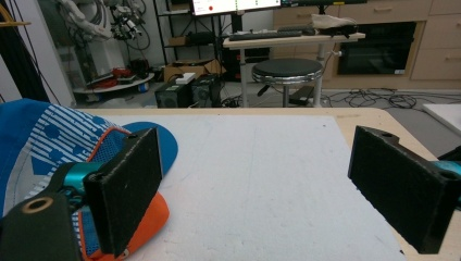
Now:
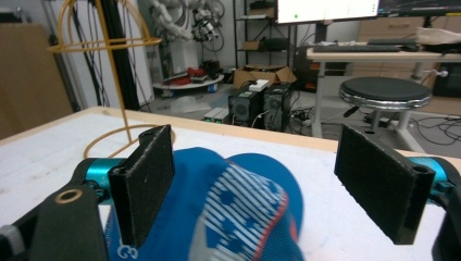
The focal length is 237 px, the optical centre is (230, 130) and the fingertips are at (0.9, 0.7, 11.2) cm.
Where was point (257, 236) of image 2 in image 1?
[82, 158]
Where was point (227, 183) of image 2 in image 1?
[49, 118]
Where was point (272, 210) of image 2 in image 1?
[94, 136]
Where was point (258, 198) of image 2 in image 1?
[80, 128]
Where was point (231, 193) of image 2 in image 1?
[53, 126]
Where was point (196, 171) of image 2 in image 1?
[11, 109]
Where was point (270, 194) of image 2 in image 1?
[92, 124]
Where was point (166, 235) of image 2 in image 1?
out of view
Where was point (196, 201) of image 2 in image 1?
[10, 133]
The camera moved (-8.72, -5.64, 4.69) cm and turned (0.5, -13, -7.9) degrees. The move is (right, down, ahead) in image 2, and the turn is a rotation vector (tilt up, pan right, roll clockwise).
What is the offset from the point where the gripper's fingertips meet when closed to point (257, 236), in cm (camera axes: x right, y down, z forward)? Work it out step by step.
In image 1: (82, 158)
Lens distortion: small
Corrected for the turn = (82, 158) rotated by (-0.5, 13, 7.9) degrees = (146, 142)
Shift in x = 146 - 257 = -111 px
Pixels from centre = 146 - 230 = -84 px
Depth = (focal length * move right - pixels from centre * move ahead) / shift = (237 * (-8.72) - (-84) * 4.69) / (-111) = (-2066.64 - (-393.96)) / (-111) = -1672.68 / (-111) = 15.1 cm
Right of the camera = (x - centre x) * depth / focal length = (257 - 230) * 15.1 / 237 = 1.7 cm
Down from the camera = (y - centre y) * depth / focal length = (236 - 130) * 15.1 / 237 = 6.8 cm
From the fingertips = (right, down, depth) - fingertips = (1.7, 6.8, 15.1) - (0.9, 0.7, 11.2) = (0.8, 6.1, 3.9) cm
Is that point where the fingertips would close? no
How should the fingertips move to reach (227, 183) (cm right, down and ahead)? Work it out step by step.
In image 1: (49, 118)
Lens distortion: small
Corrected for the turn = (49, 118) rotated by (-0.5, 13, 7.9) degrees = (125, 103)
Shift in x = 125 - 227 = -102 px
Pixels from centre = 125 - 230 = -105 px
Depth = (focal length * move right - pixels from centre * move ahead) / shift = (237 * (-8.72) - (-105) * 4.69) / (-102) = (-2066.64 - (-492.45)) / (-102) = -1574.19 / (-102) = 15.4 cm
Right of the camera = (x - centre x) * depth / focal length = (227 - 230) * 15.4 / 237 = -0.2 cm
Down from the camera = (y - centre y) * depth / focal length = (183 - 130) * 15.4 / 237 = 3.4 cm
From the fingertips = (right, down, depth) - fingertips = (-0.2, 3.4, 15.4) - (0.9, 0.7, 11.2) = (-1.1, 2.7, 4.2) cm
Is that point where the fingertips would close? no
